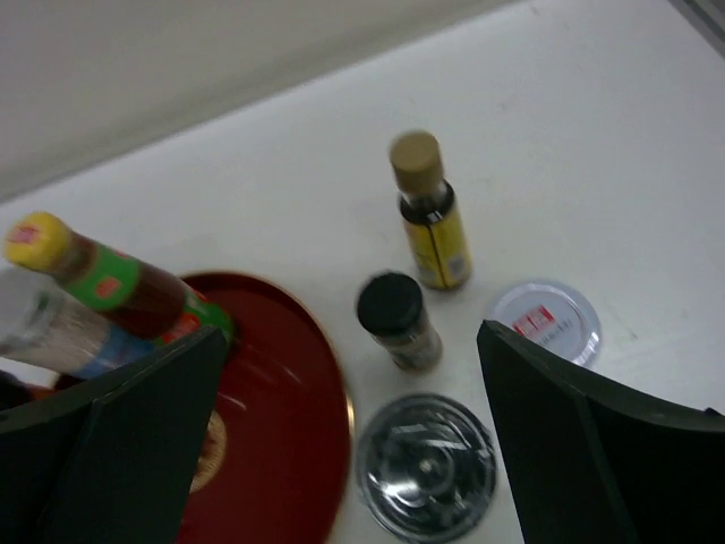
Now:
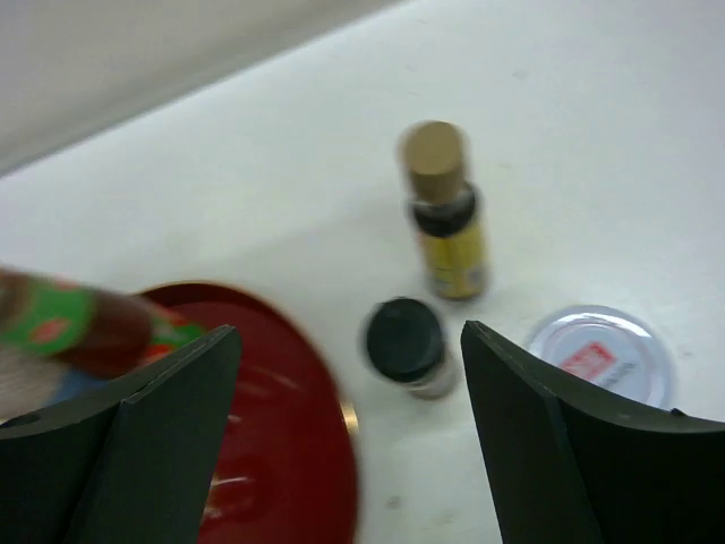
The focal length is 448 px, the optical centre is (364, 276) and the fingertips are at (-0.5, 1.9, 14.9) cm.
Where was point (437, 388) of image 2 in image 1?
[420, 356]
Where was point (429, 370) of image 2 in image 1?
[408, 326]
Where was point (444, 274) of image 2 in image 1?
[429, 263]
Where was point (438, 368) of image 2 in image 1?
[418, 332]
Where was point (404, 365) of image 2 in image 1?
[386, 322]
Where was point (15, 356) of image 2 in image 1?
[77, 307]
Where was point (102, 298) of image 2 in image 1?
[148, 269]
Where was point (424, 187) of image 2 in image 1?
[407, 182]
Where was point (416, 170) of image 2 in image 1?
[399, 167]
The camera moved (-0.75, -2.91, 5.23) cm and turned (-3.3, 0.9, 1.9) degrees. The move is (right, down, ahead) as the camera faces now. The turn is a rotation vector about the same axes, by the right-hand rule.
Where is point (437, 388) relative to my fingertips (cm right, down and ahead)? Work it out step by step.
Same point in image 1: (420, 356)
Lens distortion: small
Without the rotation = (420, 356) rotated by (3.3, -0.9, -1.9) degrees = (415, 328)
Disparity in y = 328 − 388 = -60 px
Pixels from centre = 328 − 276 = 52 px
Depth = (focal length × move down − pixels from centre × move ahead) / disparity = (448 × (-2.91) − 52 × 5.23) / (-60) = (-1303.68 − 271.96) / (-60) = -1575.64 / (-60) = 26.3 cm
Right of the camera = (x − centre x) × depth / focal length = (437 − 364) × 26.3 / 448 = 4.3 cm
Down from the camera = (y − centre y) × depth / focal length = (388 − 276) × 26.3 / 448 = 6.6 cm
From the fingertips = (right, down, depth) − fingertips = (4.3, 6.6, 26.3) − (-0.5, 1.9, 14.9) = (4.8, 4.7, 11.4) cm
Between the fingers? no
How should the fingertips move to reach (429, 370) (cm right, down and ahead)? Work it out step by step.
Same point in image 1: (408, 326)
Lens distortion: small
Without the rotation = (408, 326) rotated by (3.3, -0.9, -1.9) degrees = (402, 299)
Disparity in y = 299 − 370 = -71 px
Pixels from centre = 299 − 276 = 23 px
Depth = (focal length × move down − pixels from centre × move ahead) / disparity = (448 × (-2.91) − 23 × 5.23) / (-71) = (-1303.68 − 120.29) / (-71) = -1423.97 / (-71) = 20.1 cm
Right of the camera = (x − centre x) × depth / focal length = (429 − 364) × 20.1 / 448 = 2.9 cm
Down from the camera = (y − centre y) × depth / focal length = (370 − 276) × 20.1 / 448 = 4.2 cm
From the fingertips = (right, down, depth) − fingertips = (2.9, 4.2, 20.1) − (-0.5, 1.9, 14.9) = (3.4, 2.3, 5.2) cm
Between the fingers? no
